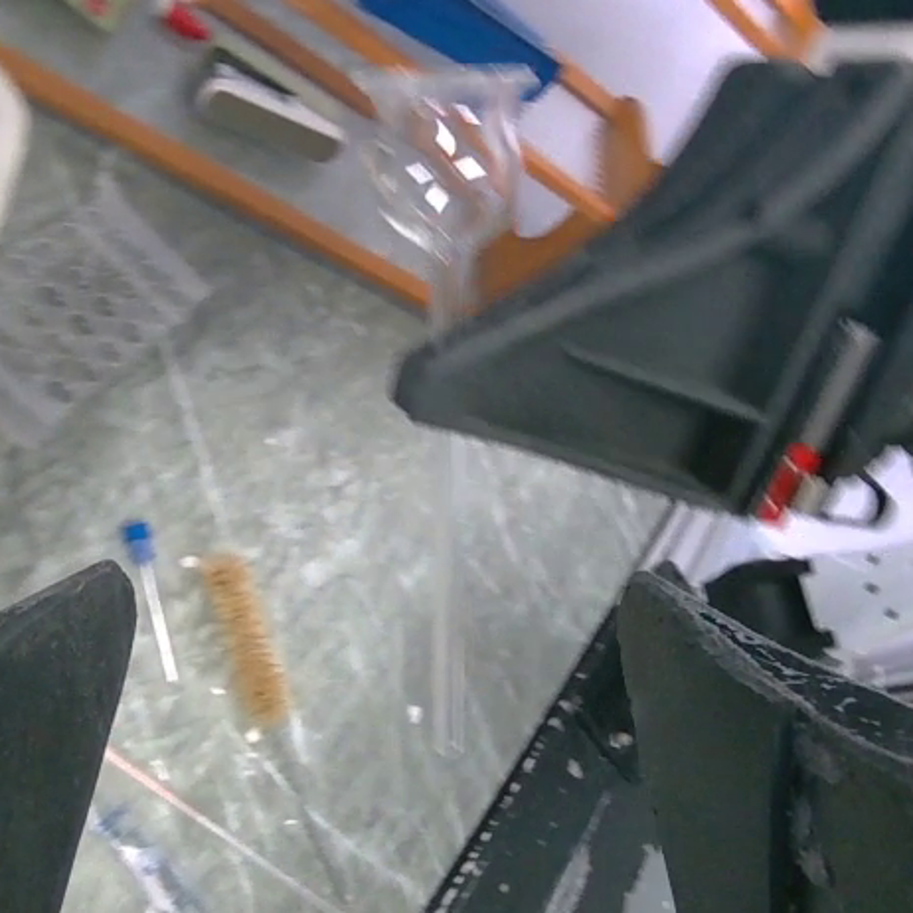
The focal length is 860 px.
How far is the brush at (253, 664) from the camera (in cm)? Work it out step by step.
Physical size ≈ 16.3 cm
Edge pixels: (218, 555), (317, 859)
Apparent size = √((317 − 218)² + (859 − 555)²) = 320 px
Depth = focal length × physical size / apparent size = 860 × 16.3 / 320 = 43.8 cm
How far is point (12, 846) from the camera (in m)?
0.104
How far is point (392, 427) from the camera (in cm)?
58.1
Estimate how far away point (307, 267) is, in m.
0.588
